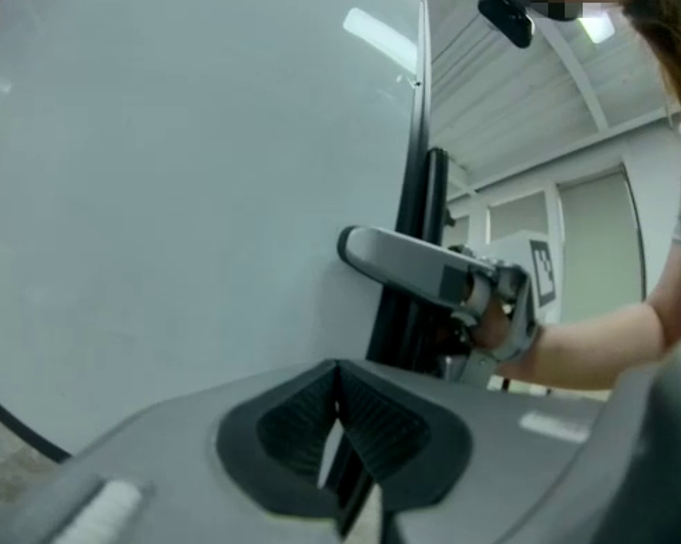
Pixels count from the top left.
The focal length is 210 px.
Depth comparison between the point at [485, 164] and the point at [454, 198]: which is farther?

The point at [454, 198]

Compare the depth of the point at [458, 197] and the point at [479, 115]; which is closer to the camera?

The point at [479, 115]

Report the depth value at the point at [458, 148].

About 186 cm

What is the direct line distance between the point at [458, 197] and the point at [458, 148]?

About 82 cm

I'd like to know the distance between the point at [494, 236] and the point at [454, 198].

About 81 cm

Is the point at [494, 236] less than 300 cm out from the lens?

Yes

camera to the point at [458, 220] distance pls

About 255 cm

